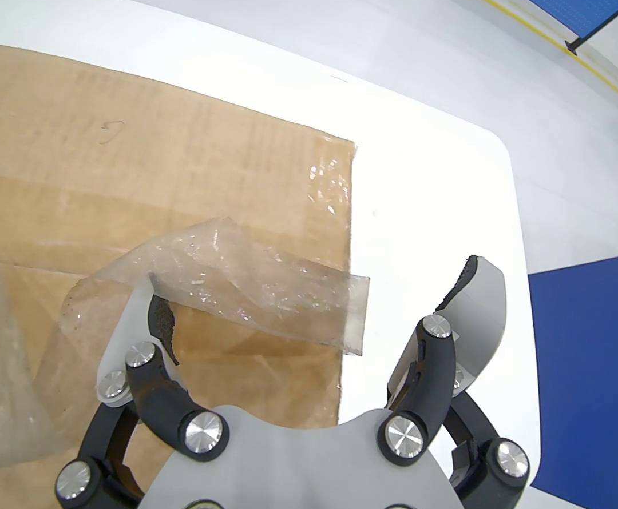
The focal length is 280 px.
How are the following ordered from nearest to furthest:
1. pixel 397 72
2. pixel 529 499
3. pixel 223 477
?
pixel 223 477 → pixel 529 499 → pixel 397 72

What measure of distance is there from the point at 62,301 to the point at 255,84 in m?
0.35

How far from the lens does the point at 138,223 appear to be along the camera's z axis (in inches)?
5.43

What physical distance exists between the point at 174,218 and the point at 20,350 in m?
0.09

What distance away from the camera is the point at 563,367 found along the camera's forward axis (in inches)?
26.98

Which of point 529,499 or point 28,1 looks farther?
point 529,499

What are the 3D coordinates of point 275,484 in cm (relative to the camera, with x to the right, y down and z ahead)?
(-0.7, 4.5, 5.3)

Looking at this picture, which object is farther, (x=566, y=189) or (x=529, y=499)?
(x=566, y=189)

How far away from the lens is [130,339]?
88 millimetres

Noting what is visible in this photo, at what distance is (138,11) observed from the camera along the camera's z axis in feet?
1.09

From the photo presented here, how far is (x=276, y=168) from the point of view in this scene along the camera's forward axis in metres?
0.17

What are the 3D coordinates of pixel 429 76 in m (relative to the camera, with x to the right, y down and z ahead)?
(0.705, -1.061, 1.571)

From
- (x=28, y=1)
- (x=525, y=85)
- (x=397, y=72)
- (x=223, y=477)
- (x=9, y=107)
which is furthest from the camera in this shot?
(x=525, y=85)

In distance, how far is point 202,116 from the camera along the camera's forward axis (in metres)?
0.16

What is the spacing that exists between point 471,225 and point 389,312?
21.7 centimetres

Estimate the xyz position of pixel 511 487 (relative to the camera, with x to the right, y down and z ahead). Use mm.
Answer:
(49, 57, 61)

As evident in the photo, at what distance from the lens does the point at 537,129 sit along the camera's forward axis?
71.08 inches

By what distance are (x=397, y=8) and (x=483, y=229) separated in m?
1.97

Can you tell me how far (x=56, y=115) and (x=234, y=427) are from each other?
17.6 cm

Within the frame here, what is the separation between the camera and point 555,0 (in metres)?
2.05

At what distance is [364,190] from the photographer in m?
0.39

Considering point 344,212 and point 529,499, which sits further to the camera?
point 529,499

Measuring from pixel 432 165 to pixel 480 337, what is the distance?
1.374 ft
